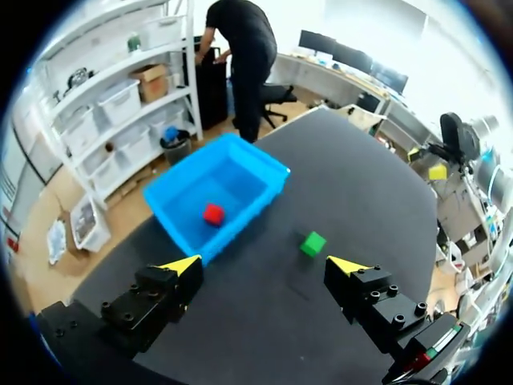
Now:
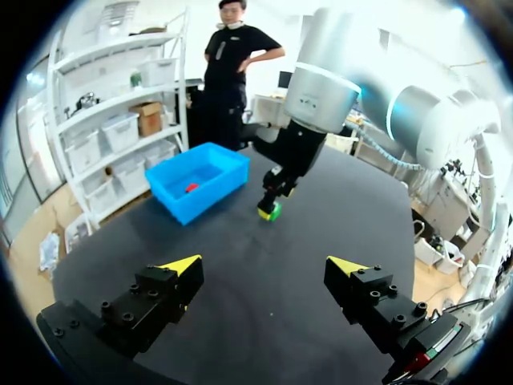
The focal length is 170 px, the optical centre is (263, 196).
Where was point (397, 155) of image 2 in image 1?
[420, 137]
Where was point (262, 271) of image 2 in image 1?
[299, 320]
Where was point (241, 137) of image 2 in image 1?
[259, 100]
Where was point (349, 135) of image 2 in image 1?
[375, 108]
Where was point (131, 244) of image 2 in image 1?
hidden
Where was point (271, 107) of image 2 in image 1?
[290, 66]
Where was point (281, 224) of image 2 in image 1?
[322, 259]
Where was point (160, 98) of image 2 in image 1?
[165, 58]
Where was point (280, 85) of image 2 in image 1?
[301, 44]
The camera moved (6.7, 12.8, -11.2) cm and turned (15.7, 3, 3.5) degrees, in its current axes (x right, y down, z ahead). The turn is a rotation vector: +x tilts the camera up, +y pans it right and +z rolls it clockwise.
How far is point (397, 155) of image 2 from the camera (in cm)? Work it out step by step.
In image 1: (420, 137)
Lens distortion: too large to triangulate
Estimated depth ≈ 214.3 cm
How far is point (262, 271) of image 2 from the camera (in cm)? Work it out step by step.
In image 1: (299, 320)
Lens distortion: too large to triangulate
Estimated depth ≈ 27.5 cm
